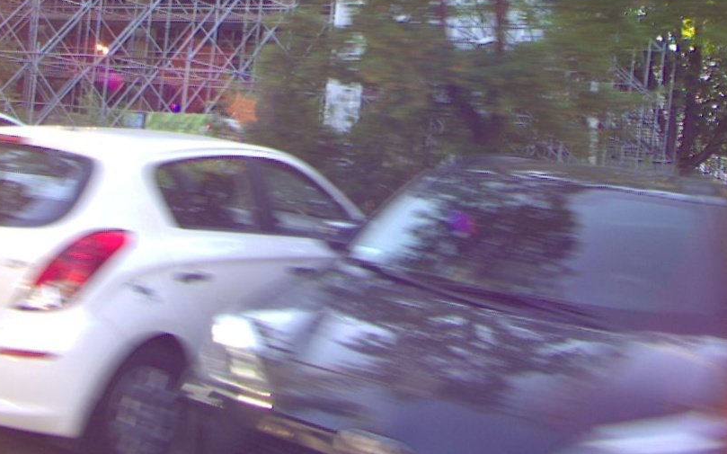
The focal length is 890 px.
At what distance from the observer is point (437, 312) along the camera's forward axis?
2.91 meters

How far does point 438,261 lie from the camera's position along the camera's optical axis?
447 cm

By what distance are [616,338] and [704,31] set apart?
536 cm

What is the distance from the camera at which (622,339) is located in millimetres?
2828

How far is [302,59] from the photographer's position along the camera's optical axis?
895 cm

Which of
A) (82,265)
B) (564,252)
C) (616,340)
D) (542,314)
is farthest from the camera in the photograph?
(564,252)

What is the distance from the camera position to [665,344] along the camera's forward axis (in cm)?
272

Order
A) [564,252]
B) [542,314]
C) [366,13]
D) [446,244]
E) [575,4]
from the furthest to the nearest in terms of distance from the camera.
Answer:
1. [366,13]
2. [575,4]
3. [564,252]
4. [446,244]
5. [542,314]

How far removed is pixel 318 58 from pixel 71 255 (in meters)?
5.41

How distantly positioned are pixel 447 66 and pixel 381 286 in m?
3.84

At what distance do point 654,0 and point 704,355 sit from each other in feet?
14.1

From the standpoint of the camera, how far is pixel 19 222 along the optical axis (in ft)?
12.9

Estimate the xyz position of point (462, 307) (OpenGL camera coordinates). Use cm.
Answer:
(34, -27, -312)

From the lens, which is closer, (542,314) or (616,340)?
(616,340)

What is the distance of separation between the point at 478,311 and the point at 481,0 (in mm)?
6222

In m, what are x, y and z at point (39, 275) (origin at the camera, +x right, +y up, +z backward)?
(-1.32, -0.19, -3.55)

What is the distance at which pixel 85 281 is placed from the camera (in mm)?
3572

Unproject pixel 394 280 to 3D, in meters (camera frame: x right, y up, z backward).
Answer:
(0.11, -0.19, -3.34)

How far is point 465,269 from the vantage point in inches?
177

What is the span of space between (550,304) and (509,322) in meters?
0.41

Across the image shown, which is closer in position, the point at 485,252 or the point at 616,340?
the point at 616,340

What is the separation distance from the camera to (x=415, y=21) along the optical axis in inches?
301

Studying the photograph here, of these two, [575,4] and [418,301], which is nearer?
[418,301]
